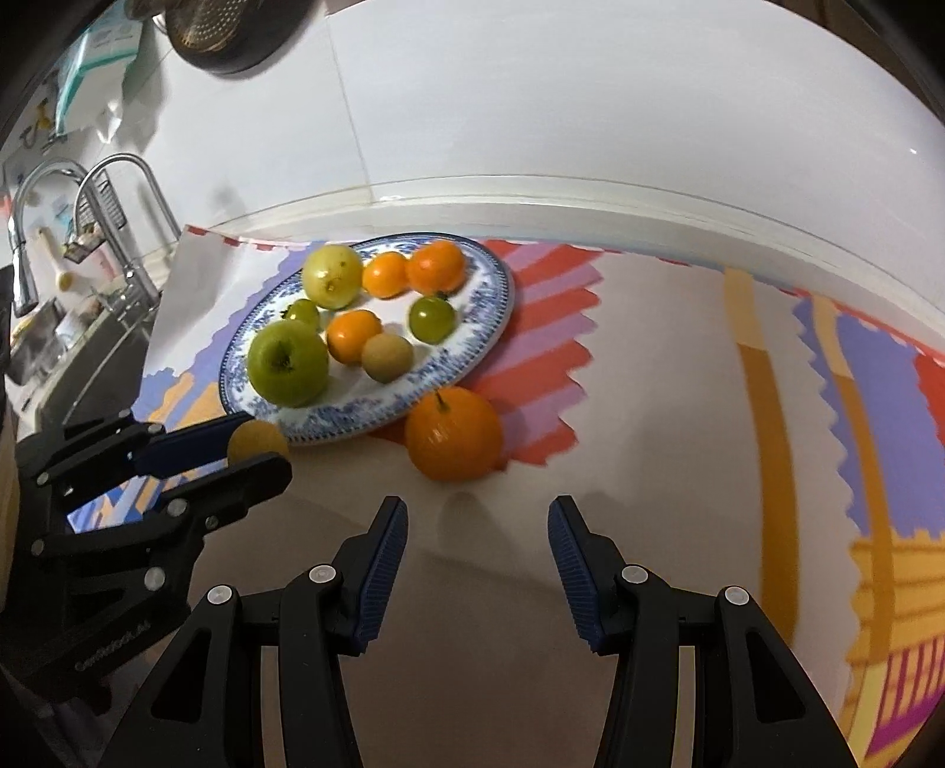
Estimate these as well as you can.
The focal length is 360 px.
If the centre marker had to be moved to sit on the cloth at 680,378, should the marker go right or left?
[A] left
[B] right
B
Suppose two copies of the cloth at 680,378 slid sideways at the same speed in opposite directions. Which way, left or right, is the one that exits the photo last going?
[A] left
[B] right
A
